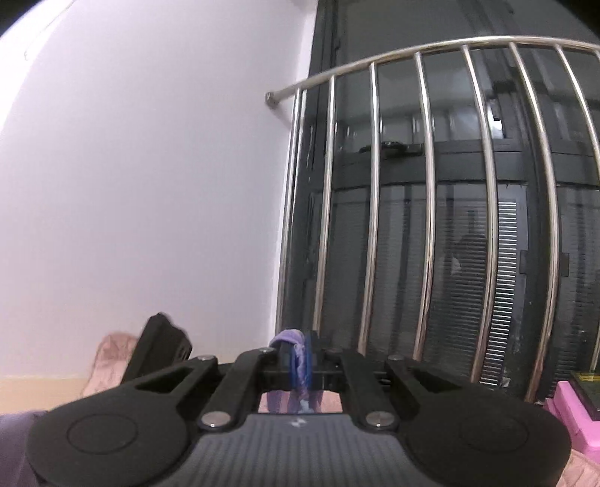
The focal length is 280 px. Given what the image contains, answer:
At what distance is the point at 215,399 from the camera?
6.2 cm

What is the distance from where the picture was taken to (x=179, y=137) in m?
0.627

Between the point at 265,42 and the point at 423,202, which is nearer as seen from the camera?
the point at 423,202

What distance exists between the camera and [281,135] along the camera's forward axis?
0.893 meters

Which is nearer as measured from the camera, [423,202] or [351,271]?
[423,202]

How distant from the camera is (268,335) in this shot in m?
0.931

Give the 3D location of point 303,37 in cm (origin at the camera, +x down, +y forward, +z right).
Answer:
(-102.1, 90.2, 1.2)

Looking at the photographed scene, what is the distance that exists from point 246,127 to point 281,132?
15.2 cm

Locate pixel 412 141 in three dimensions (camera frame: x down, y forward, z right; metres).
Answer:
(-0.335, 0.624, 0.289)

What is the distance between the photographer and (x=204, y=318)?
744mm

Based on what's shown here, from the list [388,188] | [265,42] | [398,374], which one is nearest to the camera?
[398,374]

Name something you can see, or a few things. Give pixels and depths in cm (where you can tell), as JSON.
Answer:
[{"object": "garment", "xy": [291, 337]}, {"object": "white wall", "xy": [150, 187], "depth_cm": 59.0}]

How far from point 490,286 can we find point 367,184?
41.8cm

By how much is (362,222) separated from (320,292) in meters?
0.212

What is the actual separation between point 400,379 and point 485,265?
586 millimetres

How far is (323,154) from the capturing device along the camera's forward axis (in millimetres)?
808

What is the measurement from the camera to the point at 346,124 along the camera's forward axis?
74.2cm

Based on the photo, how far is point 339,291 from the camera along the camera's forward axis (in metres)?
0.734
